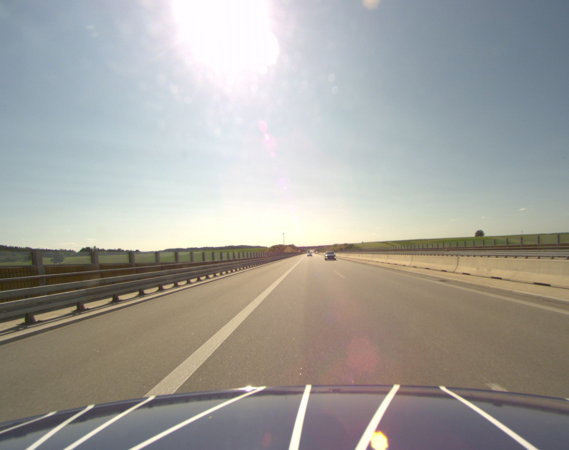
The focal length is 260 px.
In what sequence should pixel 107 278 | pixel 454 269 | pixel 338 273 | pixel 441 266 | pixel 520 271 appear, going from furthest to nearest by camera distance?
pixel 338 273 > pixel 441 266 > pixel 454 269 > pixel 107 278 > pixel 520 271

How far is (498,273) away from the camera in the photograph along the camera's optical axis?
948 centimetres

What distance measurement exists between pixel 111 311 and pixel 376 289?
920 cm

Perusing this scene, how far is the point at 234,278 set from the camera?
59.1 ft

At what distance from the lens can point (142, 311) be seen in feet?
27.1

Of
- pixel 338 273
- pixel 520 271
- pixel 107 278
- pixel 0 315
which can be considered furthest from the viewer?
pixel 338 273

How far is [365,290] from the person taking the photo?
1022 cm

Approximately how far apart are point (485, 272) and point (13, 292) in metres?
15.9

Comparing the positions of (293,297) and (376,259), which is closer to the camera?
(293,297)

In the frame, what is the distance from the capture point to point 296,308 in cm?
739

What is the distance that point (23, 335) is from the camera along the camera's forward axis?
594 centimetres

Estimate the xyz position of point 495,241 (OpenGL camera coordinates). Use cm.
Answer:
(2532, -185, -2885)

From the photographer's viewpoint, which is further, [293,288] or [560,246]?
[560,246]

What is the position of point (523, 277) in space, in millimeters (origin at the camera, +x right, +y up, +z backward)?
(8415, -1814, -8223)

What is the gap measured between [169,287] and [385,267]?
16.0 metres

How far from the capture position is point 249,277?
18241 mm

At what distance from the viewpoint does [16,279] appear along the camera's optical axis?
7.46m

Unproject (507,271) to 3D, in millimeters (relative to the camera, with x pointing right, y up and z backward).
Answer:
(8516, -1761, -9005)

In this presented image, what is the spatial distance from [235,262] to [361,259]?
17.2m

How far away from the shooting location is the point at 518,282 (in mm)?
8285

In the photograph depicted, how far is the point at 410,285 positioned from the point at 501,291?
3456 mm

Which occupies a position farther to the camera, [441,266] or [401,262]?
[401,262]

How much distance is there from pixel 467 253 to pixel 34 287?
130ft
